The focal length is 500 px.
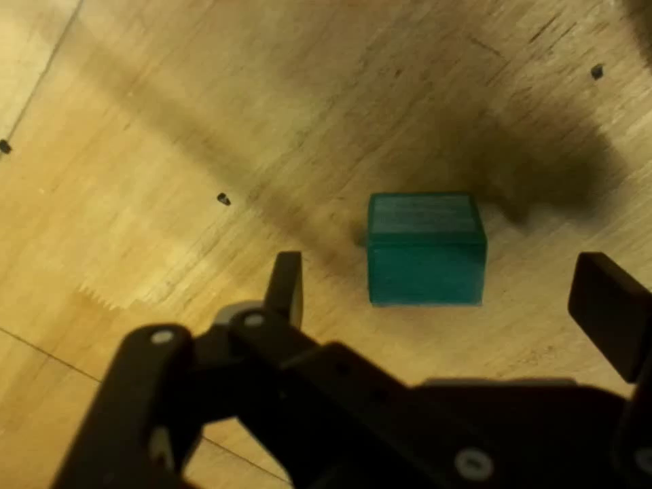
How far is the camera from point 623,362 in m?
0.13

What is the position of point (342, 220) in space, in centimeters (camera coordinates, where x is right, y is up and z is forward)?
(0.7, 1.0, 20.8)

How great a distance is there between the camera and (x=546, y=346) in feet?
0.75

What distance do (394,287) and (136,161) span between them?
0.383 feet

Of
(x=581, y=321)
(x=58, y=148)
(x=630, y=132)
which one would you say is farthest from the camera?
(x=58, y=148)

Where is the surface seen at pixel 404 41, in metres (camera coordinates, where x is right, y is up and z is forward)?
(0.027, 0.069, 0.169)

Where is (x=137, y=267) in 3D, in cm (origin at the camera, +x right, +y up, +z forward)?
(-8.7, -1.1, 23.5)

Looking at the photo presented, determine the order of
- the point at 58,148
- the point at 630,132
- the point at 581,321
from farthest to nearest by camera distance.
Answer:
the point at 58,148, the point at 630,132, the point at 581,321

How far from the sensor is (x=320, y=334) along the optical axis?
0.24m

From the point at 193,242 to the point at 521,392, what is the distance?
16.5cm

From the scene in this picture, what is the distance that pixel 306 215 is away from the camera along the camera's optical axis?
20.9 cm

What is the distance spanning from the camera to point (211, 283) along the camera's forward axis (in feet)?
0.77

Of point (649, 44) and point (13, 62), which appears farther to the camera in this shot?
point (13, 62)

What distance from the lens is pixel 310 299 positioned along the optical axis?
0.761 feet

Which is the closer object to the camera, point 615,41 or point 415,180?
point 615,41

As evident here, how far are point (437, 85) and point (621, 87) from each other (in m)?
0.06

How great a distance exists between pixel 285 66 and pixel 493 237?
0.11m

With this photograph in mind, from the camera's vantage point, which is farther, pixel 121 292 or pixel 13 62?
pixel 121 292

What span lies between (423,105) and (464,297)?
0.07 metres

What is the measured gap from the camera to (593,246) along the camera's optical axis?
0.655 ft

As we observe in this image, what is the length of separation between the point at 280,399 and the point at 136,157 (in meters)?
0.14

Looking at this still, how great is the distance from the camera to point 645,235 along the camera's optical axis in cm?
19.4

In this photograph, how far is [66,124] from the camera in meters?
0.20
